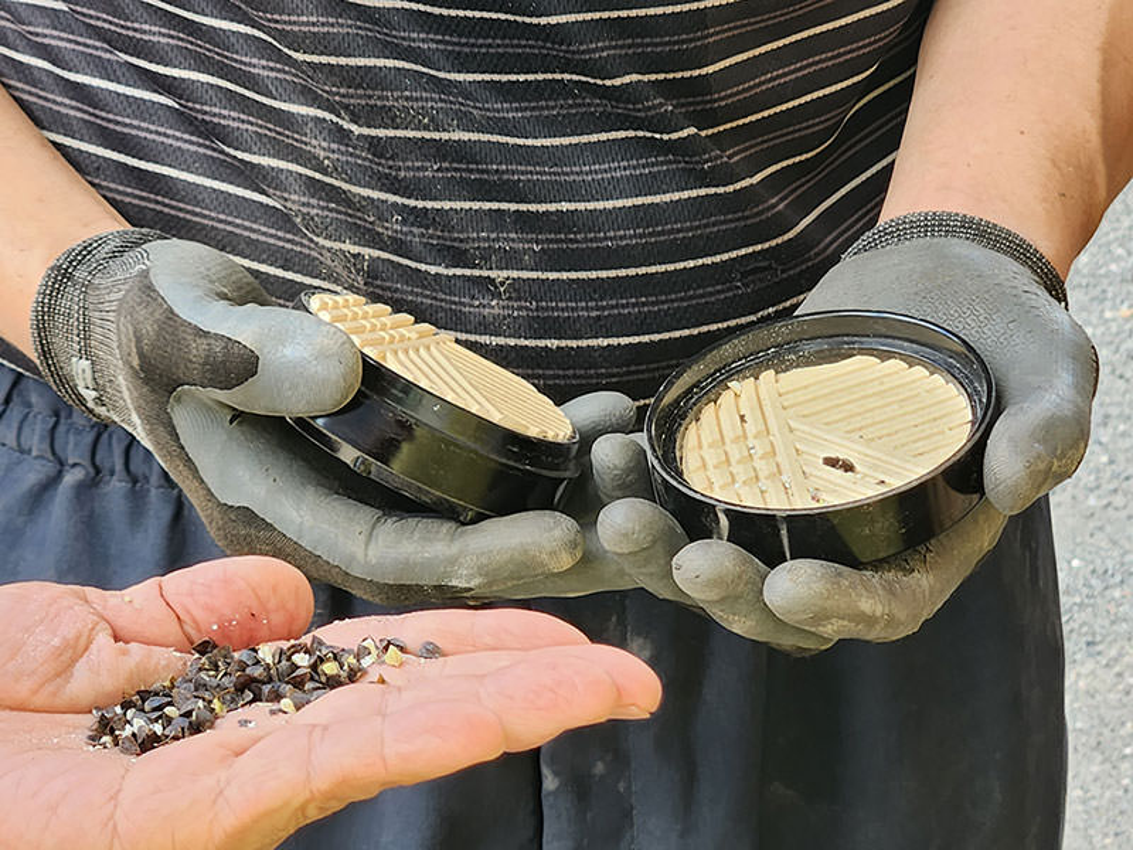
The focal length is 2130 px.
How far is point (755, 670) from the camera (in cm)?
64.5
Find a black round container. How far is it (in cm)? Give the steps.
Position in the image: (843, 519)
Edge pixels: (647, 451), (987, 431)
Span in the image = √((987 - 647)² + (451 - 431)²) = 341 px
Physical span ≈ 9.0 cm
Distance from the camera = focal length × physical span / span in the image = 2130 × 9.0 / 341 = 56.2 cm
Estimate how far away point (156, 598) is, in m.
0.603
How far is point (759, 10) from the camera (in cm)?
61.6
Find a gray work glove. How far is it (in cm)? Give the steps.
Position in the image: (237, 439)
Edge pixels: (44, 281), (605, 587)
Span in the image = √((605 - 44)² + (587 - 281)²) = 639 px
Physical span ≈ 17.6 cm
Distance from the camera = focal length × physical span / span in the image = 2130 × 17.6 / 639 = 58.7 cm
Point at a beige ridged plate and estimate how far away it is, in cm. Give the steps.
Position in the image: (824, 434)
Edge pixels: (680, 456), (969, 408)
Span in the image = √((969 - 680)² + (456 - 408)²) = 293 px
Physical span ≈ 8.2 cm
Distance from the camera = focal length × physical span / span in the image = 2130 × 8.2 / 293 = 59.6 cm
